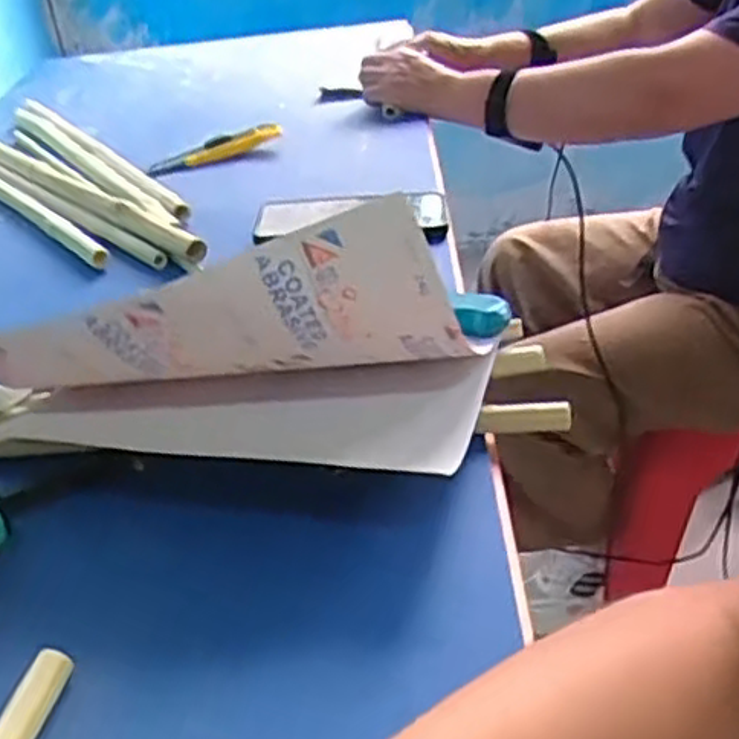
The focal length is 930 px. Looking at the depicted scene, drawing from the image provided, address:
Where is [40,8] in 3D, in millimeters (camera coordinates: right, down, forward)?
(-762, -837, 2139)

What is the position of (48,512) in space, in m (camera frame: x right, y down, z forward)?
(-0.174, 0.077, 0.495)

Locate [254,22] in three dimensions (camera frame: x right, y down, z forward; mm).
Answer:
(-291, -876, 2346)

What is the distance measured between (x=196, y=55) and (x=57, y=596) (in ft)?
3.657

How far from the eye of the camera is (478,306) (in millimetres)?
602

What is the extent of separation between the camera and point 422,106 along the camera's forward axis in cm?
111.4

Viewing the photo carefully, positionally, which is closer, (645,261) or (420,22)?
(645,261)

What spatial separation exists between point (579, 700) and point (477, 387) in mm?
241

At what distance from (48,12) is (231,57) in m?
1.061

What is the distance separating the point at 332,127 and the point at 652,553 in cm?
75.5

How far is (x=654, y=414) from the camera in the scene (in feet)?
3.765

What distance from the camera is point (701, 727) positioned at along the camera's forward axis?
32.1 centimetres

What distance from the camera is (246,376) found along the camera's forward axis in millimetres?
545

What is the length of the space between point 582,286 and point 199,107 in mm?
621

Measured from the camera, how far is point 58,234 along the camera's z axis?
32.76 inches

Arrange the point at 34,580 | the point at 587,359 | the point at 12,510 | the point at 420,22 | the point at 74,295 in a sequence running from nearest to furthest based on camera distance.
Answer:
the point at 34,580
the point at 12,510
the point at 74,295
the point at 587,359
the point at 420,22

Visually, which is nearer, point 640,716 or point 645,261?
point 640,716

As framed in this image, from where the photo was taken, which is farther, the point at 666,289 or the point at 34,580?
the point at 666,289

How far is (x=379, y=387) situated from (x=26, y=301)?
13.34 inches

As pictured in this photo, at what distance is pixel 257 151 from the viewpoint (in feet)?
3.260

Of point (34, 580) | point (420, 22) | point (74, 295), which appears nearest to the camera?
point (34, 580)

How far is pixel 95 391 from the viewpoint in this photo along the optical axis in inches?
21.89

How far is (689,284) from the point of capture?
124.6cm
